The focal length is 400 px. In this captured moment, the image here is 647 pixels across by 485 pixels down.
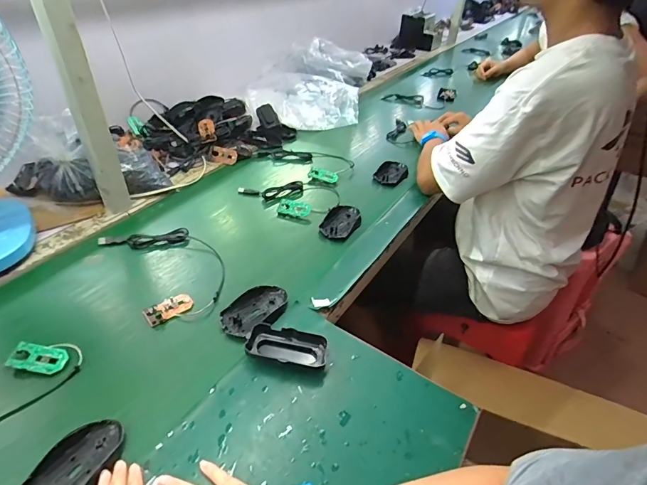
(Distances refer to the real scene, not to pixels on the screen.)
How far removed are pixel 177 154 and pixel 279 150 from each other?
0.823ft

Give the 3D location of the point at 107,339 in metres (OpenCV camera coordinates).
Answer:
(-0.381, 0.172, 0.702)

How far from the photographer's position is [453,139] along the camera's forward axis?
0.820 m

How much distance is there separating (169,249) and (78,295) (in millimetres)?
166

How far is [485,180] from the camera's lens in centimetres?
77.9

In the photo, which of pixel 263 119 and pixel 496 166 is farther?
pixel 263 119

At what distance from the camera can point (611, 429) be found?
2.670 feet

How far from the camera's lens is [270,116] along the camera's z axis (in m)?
1.165

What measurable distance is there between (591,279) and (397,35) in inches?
63.95

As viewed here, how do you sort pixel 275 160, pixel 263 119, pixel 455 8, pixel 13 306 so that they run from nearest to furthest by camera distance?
pixel 13 306 < pixel 275 160 < pixel 263 119 < pixel 455 8

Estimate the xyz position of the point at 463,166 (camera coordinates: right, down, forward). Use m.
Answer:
(0.279, -0.151, 0.792)

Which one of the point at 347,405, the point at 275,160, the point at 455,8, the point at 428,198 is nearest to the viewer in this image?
the point at 347,405

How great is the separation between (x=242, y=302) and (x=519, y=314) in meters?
0.649

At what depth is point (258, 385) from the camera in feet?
1.713

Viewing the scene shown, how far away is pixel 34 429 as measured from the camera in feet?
1.987

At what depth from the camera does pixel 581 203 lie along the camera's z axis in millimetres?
831

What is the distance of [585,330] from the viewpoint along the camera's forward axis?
1486 millimetres

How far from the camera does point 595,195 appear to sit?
0.808 metres

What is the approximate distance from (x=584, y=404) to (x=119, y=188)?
106.6 centimetres

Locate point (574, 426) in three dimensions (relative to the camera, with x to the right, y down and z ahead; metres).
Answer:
(0.519, 0.381, 0.824)

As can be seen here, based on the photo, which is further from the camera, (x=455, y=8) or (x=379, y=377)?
(x=455, y=8)

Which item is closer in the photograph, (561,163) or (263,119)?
(561,163)

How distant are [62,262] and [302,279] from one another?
42.0 cm
